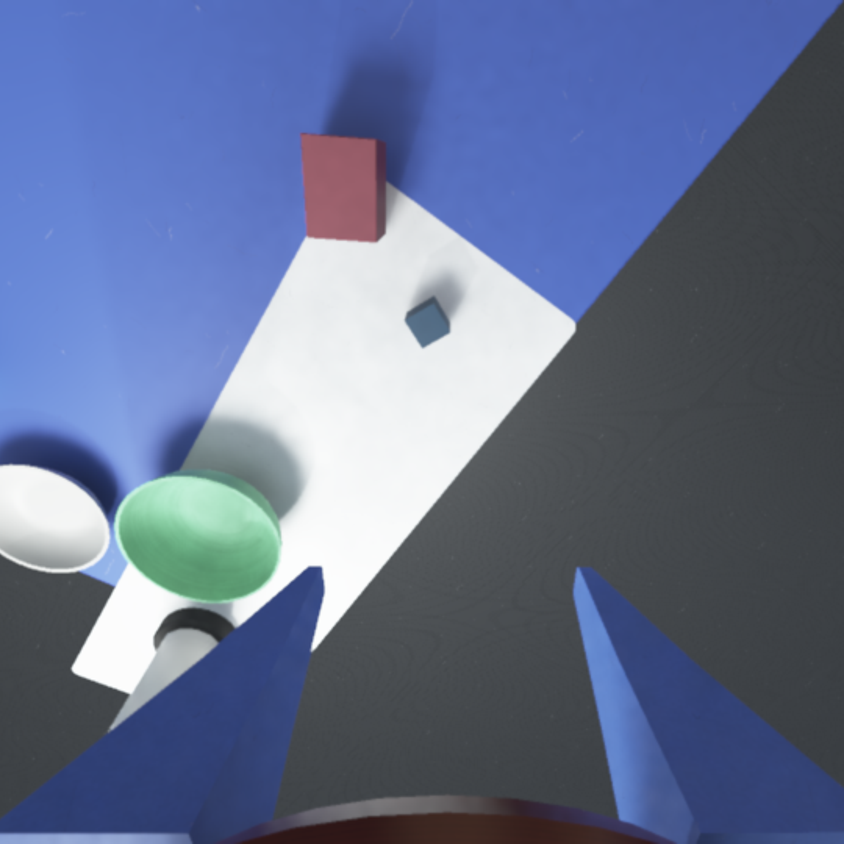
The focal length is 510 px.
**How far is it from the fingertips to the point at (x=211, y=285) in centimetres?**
Roughly 37.9 cm.

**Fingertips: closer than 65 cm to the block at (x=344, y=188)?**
Yes.

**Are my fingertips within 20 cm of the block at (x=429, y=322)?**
No.

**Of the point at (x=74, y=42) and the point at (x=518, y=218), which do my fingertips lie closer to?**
The point at (x=518, y=218).

